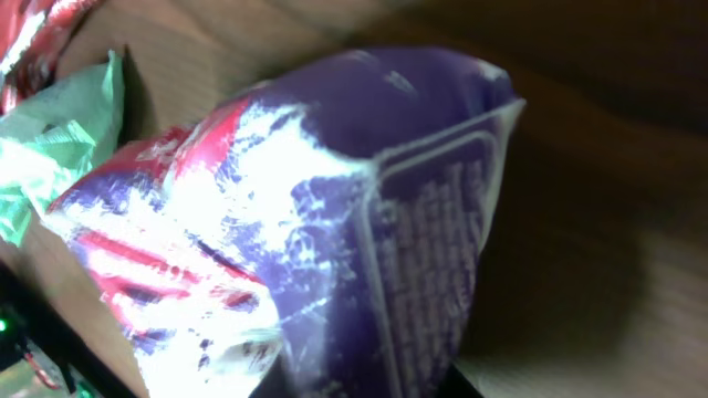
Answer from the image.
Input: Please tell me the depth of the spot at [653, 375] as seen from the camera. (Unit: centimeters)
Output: 9.4 cm
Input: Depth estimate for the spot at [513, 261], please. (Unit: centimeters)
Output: 10.2 cm
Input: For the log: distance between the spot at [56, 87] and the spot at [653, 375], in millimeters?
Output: 236 mm
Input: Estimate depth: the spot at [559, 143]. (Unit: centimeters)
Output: 8.5 cm
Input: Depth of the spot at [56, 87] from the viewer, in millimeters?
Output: 155 mm
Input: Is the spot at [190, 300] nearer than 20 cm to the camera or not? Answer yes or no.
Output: Yes
